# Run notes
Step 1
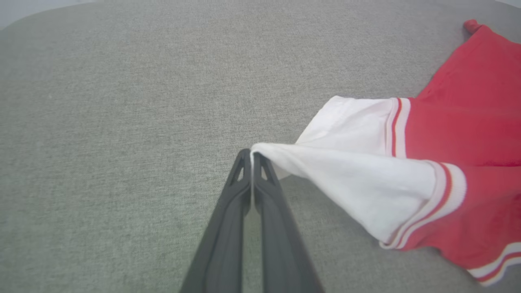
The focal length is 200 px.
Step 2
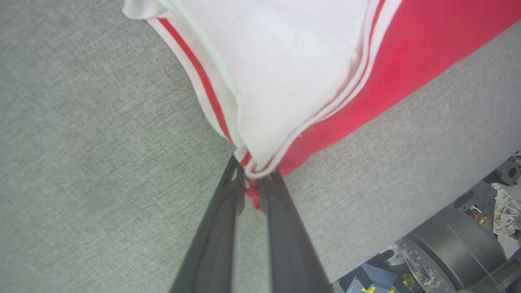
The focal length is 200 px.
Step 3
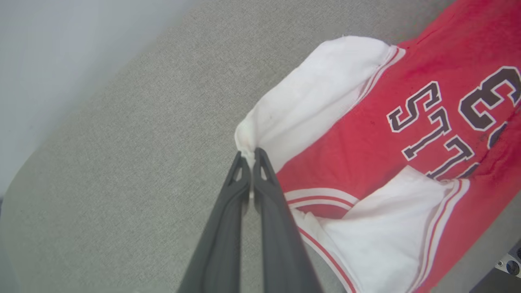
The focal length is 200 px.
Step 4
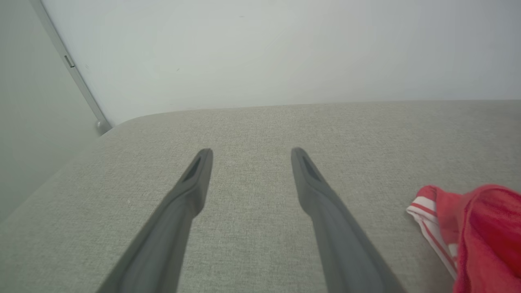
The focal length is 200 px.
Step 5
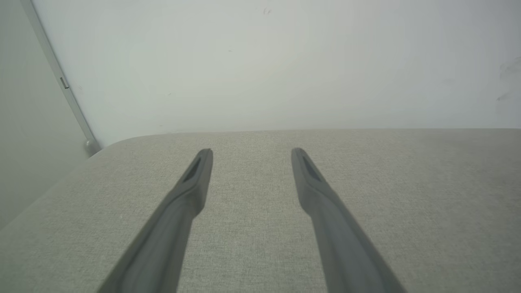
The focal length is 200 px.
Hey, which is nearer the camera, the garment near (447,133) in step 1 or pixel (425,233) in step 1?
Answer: Pixel (425,233) in step 1
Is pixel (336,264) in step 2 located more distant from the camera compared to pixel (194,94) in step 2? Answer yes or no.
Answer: Yes
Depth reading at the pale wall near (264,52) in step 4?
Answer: Roughly 54.3 cm
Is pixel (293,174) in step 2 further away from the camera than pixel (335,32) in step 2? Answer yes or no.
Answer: Yes
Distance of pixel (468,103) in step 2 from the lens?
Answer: Roughly 14.3 cm
